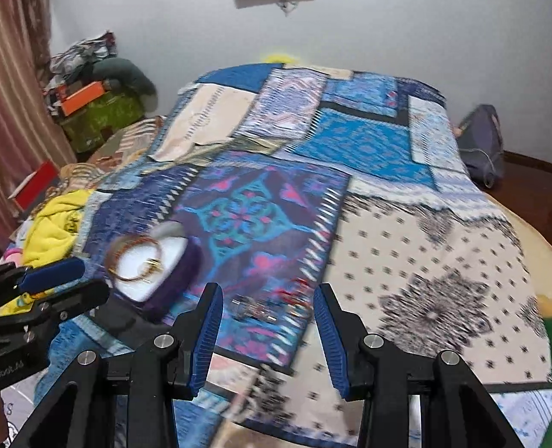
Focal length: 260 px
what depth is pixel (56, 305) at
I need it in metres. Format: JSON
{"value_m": 0.106}
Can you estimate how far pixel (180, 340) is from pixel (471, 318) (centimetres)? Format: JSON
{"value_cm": 19.9}
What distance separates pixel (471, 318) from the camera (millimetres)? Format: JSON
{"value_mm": 152}
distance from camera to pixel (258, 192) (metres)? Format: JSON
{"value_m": 0.308}
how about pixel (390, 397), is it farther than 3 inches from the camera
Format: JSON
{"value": false}
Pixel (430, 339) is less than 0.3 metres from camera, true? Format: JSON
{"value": true}
